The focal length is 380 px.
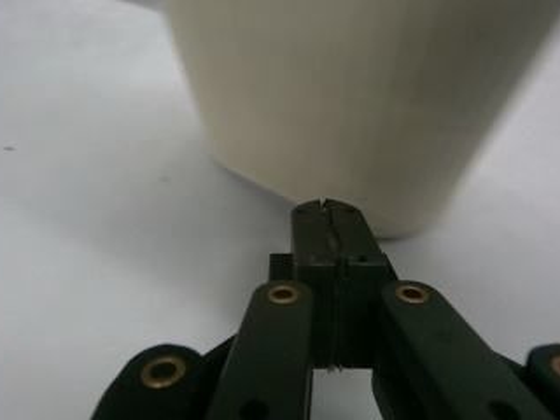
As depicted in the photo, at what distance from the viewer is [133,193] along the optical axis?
0.15 meters

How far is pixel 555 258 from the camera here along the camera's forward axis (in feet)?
0.40

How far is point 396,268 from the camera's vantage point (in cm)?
12.5

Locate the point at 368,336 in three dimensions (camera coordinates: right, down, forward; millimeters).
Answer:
(18, 26, 77)

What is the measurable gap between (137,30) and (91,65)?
0.102 ft

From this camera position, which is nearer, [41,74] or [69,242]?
[69,242]

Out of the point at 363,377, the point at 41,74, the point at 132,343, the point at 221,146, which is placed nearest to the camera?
the point at 363,377

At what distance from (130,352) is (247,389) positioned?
3.18 inches

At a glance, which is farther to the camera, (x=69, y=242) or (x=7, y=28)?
(x=7, y=28)

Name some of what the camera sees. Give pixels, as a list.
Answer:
- cream bottle [357, 97]

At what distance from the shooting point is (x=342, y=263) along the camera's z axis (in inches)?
3.05

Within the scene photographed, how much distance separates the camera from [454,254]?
12.6 centimetres

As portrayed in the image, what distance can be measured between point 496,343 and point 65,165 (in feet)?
0.55

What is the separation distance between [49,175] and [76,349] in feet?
0.24

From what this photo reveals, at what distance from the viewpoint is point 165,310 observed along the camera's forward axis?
0.12 meters

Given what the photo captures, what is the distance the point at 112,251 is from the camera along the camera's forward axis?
13.5 centimetres

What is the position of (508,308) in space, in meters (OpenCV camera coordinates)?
(0.071, 0.031, 0.116)

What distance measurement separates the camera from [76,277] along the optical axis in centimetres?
13.1
